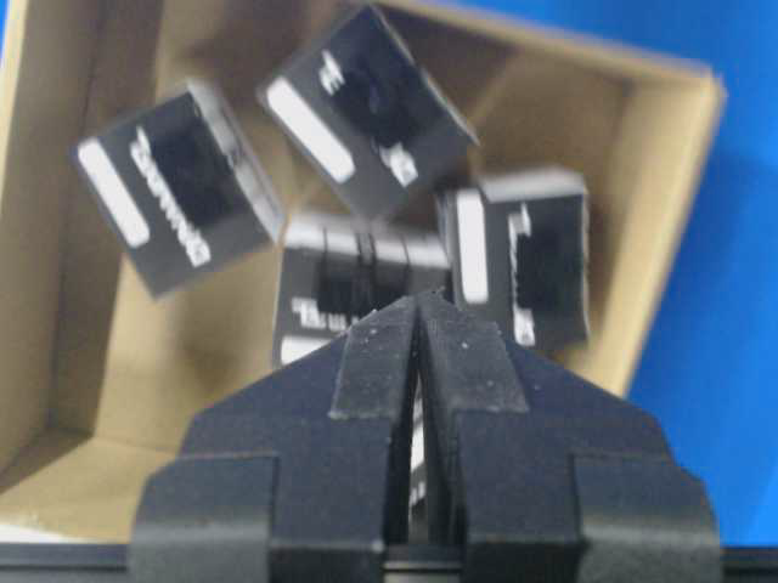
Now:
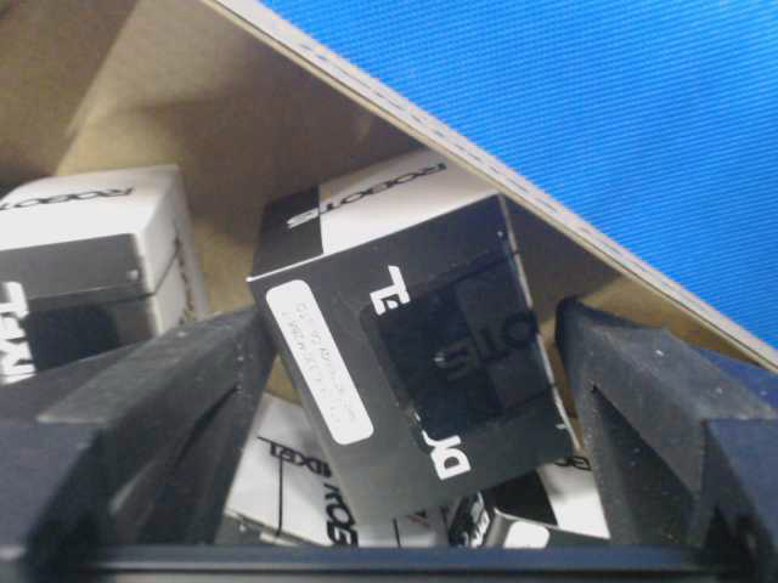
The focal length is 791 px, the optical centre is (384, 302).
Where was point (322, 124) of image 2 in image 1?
[289, 28]
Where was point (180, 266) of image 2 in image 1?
[230, 125]
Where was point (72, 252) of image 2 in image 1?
[164, 106]
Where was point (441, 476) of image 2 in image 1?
[404, 183]
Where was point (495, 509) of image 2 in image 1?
[449, 201]
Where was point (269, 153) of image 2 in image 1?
[265, 56]
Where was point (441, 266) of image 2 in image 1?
[355, 52]
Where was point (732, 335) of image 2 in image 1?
[535, 36]
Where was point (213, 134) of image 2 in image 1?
[230, 55]
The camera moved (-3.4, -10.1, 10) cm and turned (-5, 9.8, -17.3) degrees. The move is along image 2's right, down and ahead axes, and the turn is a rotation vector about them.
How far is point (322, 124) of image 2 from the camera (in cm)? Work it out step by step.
In image 1: (289, 28)
Lens distortion: small
Without the rotation = (289, 28) rotated by (5, -9.8, 17.3) degrees = (247, -98)
Shift in y = -98 - 124 = -222 px
Pixels from centre = -98 - 302 = -400 px
Depth = (focal length · move down - pixels from centre · move ahead) / shift = (791 · (-10.1) - (-400) · 10) / (-222) = (-7989.1 - (-4000)) / (-222) = -3989.1 / (-222) = 18.0 cm
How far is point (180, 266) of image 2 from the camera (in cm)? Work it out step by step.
In image 1: (230, 125)
Lens distortion: small
Without the rotation = (230, 125) rotated by (5, -9.8, 17.3) degrees = (155, -20)
Shift in y = -20 - 266 = -286 px
Pixels from centre = -20 - 302 = -322 px
Depth = (focal length · move down - pixels from centre · move ahead) / shift = (791 · (-10.1) - (-322) · 10) / (-286) = (-7989.1 - (-3220)) / (-286) = -4769.1 / (-286) = 16.7 cm
